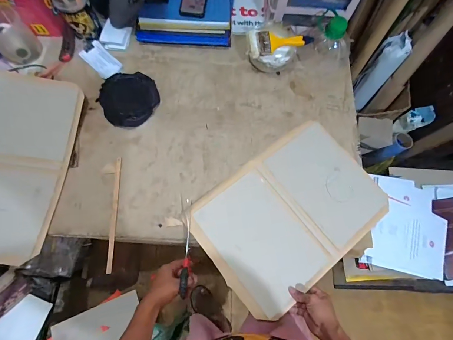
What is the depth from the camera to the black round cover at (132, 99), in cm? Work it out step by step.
Edges: (96, 99), (160, 99)
Physical size parallel to the image plane ≈ 18.7 cm
Apparent size = 160 - 96 = 64 px
Focal length ≈ 250 px
Depth = focal length · physical size / apparent size = 250 · 18.7 / 64 = 73.0 cm
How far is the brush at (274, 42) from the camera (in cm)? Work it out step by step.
Edges: (249, 43), (313, 40)
Physical size parallel to the image plane ≈ 18.8 cm
Apparent size = √((313 - 249)² + (43 - 40)²) = 64 px
Depth = focal length · physical size / apparent size = 250 · 18.8 / 64 = 73.4 cm
